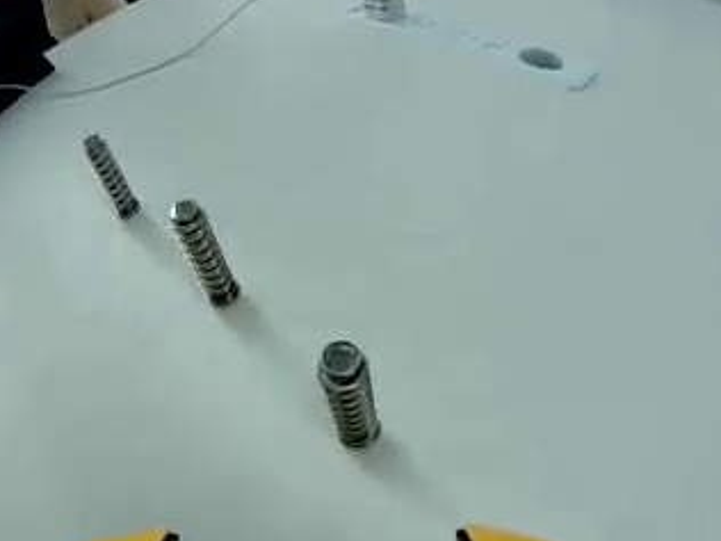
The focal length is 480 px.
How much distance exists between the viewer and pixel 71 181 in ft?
1.05

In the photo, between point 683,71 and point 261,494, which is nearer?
point 261,494

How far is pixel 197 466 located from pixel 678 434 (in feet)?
0.66

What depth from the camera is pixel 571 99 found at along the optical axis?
0.33 m

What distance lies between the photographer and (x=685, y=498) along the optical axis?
0.14 metres

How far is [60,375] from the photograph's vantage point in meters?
0.21

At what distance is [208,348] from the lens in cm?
21.1

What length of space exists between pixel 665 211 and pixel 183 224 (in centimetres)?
26.1

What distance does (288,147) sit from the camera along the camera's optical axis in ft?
1.01

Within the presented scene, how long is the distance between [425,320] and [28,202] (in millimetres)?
320

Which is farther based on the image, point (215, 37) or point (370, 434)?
point (215, 37)

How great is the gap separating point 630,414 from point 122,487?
8.45 inches

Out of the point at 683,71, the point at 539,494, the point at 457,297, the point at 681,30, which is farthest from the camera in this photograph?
the point at 681,30

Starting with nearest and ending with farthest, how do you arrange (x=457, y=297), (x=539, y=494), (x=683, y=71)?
(x=539, y=494) < (x=457, y=297) < (x=683, y=71)

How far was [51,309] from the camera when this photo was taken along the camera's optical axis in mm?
236

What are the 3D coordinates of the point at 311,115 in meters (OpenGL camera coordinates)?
(-0.034, 0.112, -0.331)

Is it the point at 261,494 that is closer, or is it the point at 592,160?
the point at 261,494

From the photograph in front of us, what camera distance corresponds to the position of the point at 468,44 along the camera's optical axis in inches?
15.52

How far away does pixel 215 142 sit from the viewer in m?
0.32

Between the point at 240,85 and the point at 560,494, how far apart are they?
372 millimetres

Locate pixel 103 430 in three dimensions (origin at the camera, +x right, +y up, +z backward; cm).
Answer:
(-11.5, -7.1, -18.5)

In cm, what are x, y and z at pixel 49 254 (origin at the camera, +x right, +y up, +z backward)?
(-20.3, 1.4, -26.8)

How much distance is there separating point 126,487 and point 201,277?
10.0 cm
